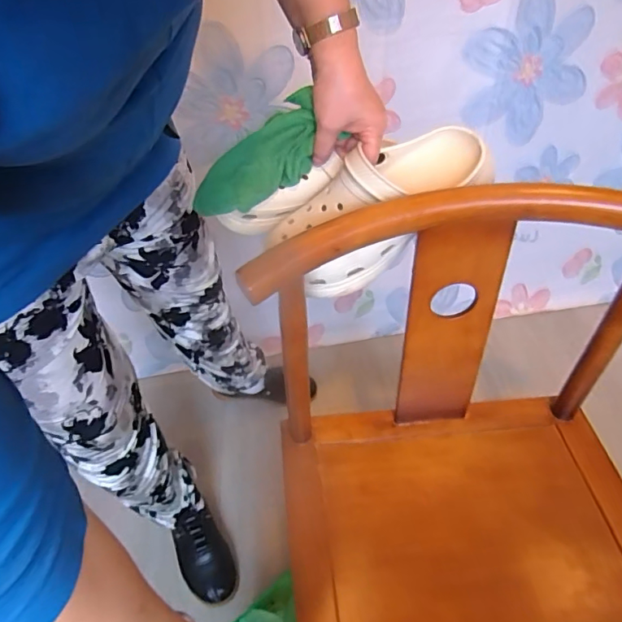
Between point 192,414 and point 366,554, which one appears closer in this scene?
point 366,554

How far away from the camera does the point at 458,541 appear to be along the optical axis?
1.830 ft

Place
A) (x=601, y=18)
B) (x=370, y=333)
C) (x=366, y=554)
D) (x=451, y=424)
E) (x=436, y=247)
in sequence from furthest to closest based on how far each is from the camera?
(x=370, y=333) → (x=601, y=18) → (x=451, y=424) → (x=366, y=554) → (x=436, y=247)

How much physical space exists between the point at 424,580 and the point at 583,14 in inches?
36.63

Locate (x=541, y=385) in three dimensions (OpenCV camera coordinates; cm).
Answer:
(46.8, 15.0, 106.5)

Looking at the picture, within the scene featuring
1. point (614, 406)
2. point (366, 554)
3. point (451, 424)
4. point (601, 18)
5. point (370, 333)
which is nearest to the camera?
point (366, 554)

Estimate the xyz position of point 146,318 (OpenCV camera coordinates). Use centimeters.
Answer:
(-36.7, 1.5, 108.0)

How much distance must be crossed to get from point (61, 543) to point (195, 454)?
0.74 m

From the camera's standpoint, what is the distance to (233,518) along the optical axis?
93.2cm

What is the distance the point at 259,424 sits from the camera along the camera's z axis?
106.3cm

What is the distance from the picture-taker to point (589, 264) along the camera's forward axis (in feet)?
3.83

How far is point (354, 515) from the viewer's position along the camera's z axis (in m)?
0.58

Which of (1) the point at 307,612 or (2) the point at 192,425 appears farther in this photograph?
(2) the point at 192,425

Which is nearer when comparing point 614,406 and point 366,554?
point 366,554

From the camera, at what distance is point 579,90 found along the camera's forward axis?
37.86 inches

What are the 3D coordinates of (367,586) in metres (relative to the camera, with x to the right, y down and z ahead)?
(0.056, 0.280, 0.530)

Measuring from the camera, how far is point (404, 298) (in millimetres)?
1165

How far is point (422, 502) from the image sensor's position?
58.6 cm

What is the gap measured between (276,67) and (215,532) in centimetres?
79.9

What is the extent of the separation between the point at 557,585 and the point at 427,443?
180 mm

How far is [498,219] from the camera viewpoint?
443 millimetres

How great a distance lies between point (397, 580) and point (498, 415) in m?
0.23

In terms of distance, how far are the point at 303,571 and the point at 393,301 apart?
720 mm
